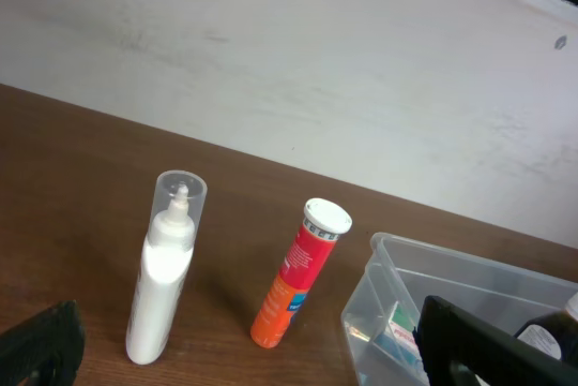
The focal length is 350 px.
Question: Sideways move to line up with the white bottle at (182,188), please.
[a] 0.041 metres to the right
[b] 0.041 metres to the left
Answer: [b] 0.041 metres to the left

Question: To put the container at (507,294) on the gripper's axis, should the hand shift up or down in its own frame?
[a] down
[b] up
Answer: [a] down

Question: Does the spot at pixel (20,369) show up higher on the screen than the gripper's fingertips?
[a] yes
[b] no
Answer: [b] no

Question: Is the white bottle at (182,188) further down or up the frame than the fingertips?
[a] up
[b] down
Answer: [a] up

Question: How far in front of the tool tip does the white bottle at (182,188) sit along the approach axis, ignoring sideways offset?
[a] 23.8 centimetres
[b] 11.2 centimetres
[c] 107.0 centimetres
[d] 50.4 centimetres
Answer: [b] 11.2 centimetres

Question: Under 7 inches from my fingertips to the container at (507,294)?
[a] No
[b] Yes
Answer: [a] No

